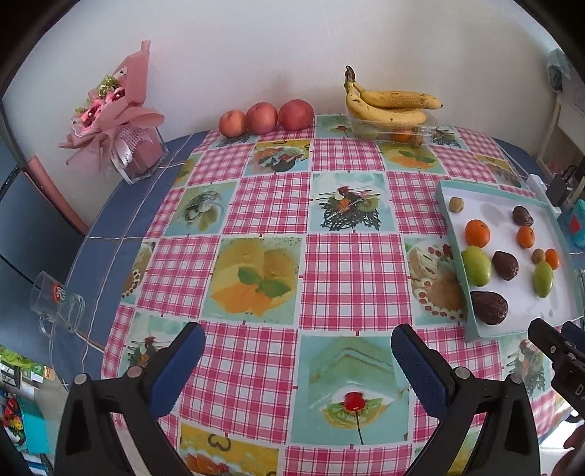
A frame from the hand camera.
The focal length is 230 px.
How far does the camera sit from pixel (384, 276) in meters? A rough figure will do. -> Roughly 0.25 m from the viewpoint.
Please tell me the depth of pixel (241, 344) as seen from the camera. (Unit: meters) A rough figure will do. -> I'd say 0.23 m.
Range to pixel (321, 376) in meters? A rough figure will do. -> 0.20 m or so.
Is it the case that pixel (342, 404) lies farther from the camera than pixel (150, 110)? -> No
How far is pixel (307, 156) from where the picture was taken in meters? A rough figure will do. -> About 0.38 m.
